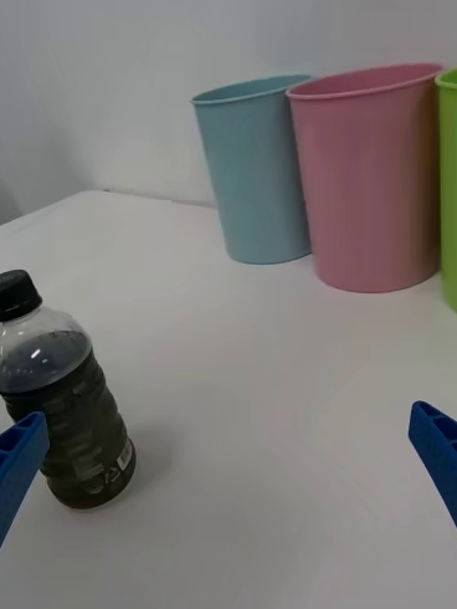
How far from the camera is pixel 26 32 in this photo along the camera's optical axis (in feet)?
3.44

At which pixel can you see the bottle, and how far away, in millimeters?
[57,394], 318 millimeters

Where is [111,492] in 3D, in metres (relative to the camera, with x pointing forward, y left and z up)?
(0.370, 0.088, -0.141)

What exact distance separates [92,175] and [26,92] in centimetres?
27.7

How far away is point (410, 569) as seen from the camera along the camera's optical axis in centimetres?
29.0

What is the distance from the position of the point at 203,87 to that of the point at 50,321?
1.957ft

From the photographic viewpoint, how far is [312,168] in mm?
519

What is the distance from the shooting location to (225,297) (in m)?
0.61

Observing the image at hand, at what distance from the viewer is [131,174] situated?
105.3 centimetres

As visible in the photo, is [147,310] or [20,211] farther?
[20,211]

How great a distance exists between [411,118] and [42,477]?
1.503ft

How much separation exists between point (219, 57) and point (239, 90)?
3.50 inches

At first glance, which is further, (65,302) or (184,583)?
(65,302)

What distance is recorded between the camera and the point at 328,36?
1.976ft

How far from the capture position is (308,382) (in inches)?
17.57

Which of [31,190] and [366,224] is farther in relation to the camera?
[31,190]

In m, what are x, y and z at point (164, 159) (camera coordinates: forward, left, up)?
(0.950, 0.126, 0.285)

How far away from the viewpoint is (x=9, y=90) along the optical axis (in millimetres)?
1232
